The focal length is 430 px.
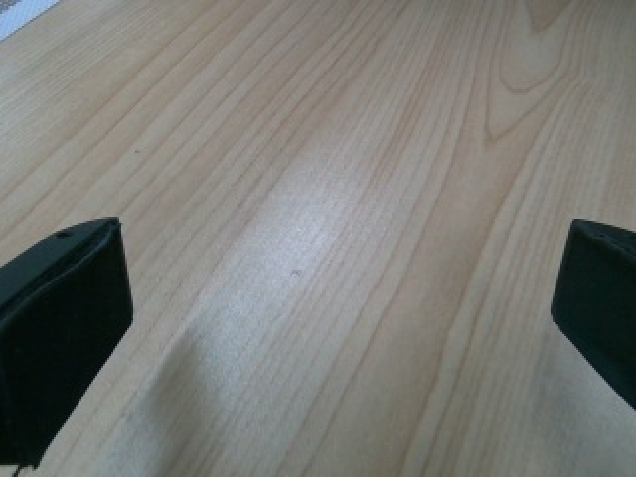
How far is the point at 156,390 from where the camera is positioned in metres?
0.109

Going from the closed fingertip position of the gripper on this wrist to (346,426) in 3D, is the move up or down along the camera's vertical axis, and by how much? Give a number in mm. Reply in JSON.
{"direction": "down", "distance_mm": 44}

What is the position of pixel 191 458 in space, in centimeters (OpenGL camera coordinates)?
(-3.0, -5.2, -10.2)

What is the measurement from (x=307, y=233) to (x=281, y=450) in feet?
0.198

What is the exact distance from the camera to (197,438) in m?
0.104

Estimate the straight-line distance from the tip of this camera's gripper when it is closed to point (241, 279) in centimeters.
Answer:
3.5

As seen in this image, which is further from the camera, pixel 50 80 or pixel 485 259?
pixel 50 80

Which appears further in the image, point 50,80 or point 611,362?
point 50,80

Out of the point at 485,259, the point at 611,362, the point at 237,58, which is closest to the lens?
the point at 611,362

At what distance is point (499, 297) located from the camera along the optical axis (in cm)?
12.3

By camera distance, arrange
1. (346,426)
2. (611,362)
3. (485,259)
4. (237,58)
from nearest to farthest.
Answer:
(611,362)
(346,426)
(485,259)
(237,58)

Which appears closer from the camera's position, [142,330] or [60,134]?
[142,330]

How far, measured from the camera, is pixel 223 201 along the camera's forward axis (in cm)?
13.8

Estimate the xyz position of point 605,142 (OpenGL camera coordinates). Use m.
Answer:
(0.102, 0.034, -0.153)

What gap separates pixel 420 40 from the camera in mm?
179

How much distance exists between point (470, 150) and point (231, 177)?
0.270ft

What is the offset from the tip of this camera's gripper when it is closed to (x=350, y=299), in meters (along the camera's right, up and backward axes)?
(0.000, -0.015, -0.011)

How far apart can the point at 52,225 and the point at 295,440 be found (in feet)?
0.320

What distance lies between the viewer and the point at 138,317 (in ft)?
0.390

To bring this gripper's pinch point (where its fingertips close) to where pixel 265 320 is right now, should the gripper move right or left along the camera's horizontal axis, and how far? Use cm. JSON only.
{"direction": "left", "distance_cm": 2.3}

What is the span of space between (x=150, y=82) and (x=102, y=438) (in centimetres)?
12.5

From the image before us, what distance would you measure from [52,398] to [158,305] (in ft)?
0.188

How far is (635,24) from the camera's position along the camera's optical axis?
0.610 feet

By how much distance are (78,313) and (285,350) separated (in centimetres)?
5.8

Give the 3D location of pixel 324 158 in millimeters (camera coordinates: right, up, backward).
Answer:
(2, 27, -147)

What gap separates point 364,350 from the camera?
0.378 ft

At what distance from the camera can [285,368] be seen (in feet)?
0.370
